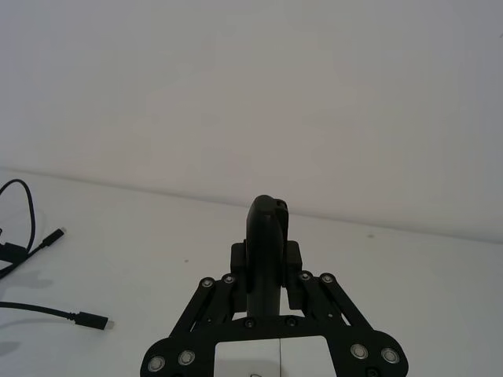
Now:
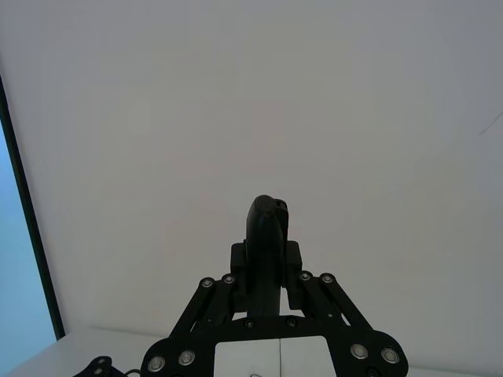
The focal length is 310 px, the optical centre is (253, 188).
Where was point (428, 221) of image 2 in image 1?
[378, 69]
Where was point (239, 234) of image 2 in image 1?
[177, 62]
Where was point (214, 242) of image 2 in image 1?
[149, 70]
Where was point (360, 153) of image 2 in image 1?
out of view
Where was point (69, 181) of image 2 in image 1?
out of view
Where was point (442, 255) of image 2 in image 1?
[382, 109]
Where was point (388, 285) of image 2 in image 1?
[324, 136]
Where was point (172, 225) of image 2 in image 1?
[99, 43]
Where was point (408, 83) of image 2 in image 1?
out of view
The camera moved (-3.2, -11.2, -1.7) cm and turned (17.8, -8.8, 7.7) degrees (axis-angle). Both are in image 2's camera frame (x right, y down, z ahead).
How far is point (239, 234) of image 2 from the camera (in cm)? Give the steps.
Match in image 1: (177, 62)
Lens distortion: small
Corrected for the turn = (177, 62) rotated by (-17.8, 8.8, -7.7) degrees = (221, 173)
Parallax in y = 173 - 234 = -61 px
Pixels from centre = 173 - 188 = -15 px
Depth = (focal length * move down - pixels from centre * move ahead) / parallax = (310 * (-11.2) - (-15) * (-1.7)) / (-61) = (-3472 - 25.5) / (-61) = -3497.5 / (-61) = 57.3 cm
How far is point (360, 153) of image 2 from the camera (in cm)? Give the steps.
Match in image 1: out of view, so can't triangulate
Depth by eye ~ 47.0 cm
